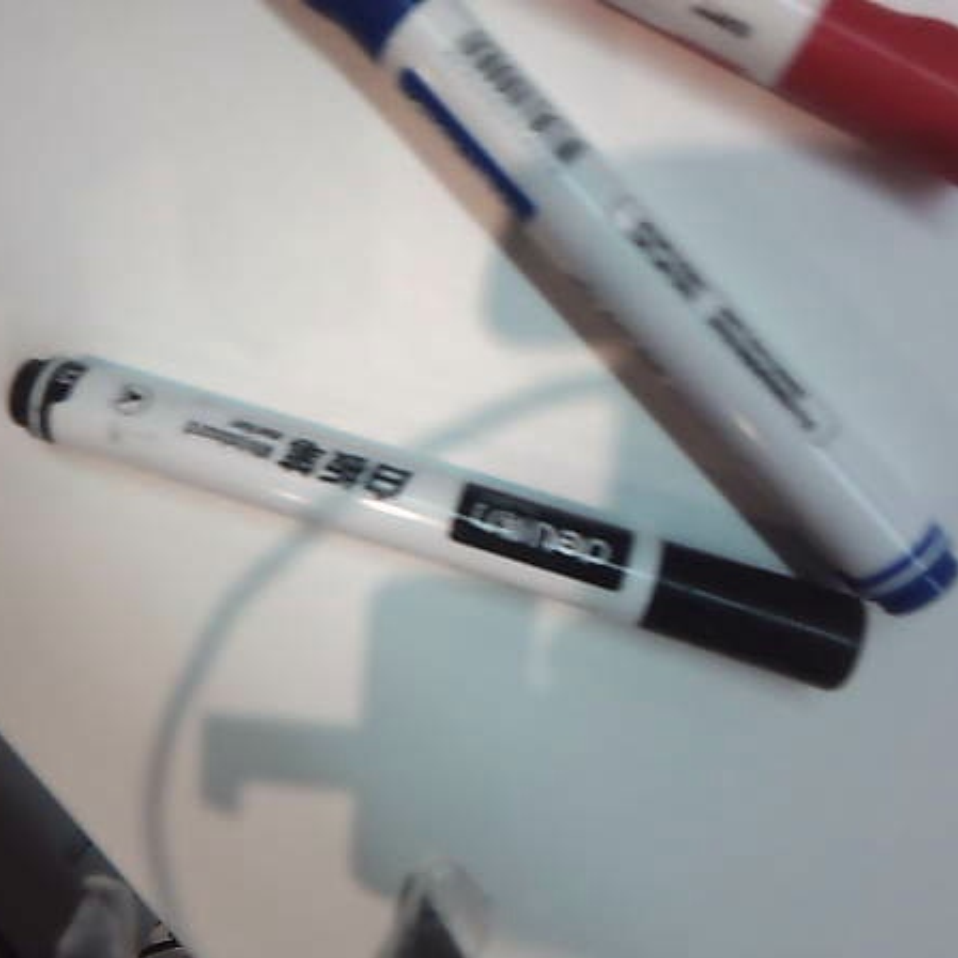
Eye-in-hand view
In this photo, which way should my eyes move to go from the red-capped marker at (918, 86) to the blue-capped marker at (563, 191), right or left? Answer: left
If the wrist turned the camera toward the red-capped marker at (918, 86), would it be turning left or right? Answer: right
